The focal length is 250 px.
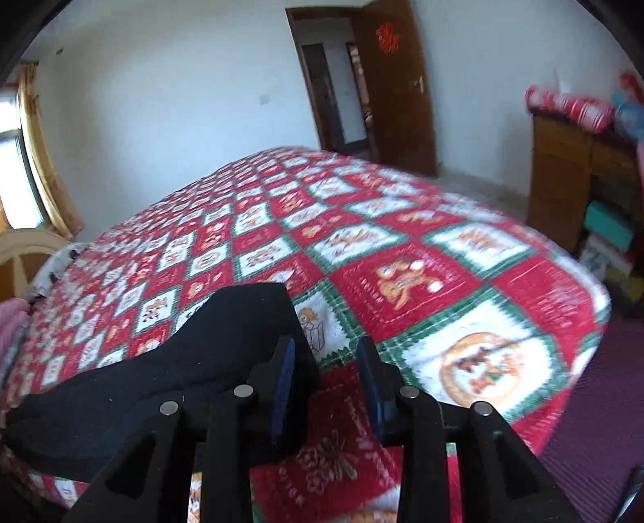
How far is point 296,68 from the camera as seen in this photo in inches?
77.45

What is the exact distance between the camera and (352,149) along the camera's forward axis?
395.8 cm

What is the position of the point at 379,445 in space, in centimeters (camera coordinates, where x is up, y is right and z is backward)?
(-8.9, 2.8, -9.5)

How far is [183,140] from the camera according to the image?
6.309 feet

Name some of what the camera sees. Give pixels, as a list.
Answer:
- wooden cabinet [566,180]
- pants [190,356]

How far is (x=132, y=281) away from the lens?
0.467 metres

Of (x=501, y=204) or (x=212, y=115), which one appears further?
(x=212, y=115)

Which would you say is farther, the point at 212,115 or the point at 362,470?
the point at 212,115

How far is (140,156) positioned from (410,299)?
2644 millimetres

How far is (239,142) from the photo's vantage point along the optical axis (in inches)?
85.27

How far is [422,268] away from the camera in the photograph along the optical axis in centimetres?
19.3

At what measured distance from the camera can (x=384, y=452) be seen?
92mm

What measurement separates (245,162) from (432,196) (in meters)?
1.173

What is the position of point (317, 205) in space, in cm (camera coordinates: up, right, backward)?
(10.8, -0.9, -48.0)

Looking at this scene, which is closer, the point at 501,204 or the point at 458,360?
the point at 458,360

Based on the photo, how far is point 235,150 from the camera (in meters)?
2.187

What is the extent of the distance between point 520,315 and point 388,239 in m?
0.157

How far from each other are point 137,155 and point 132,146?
4.50 inches
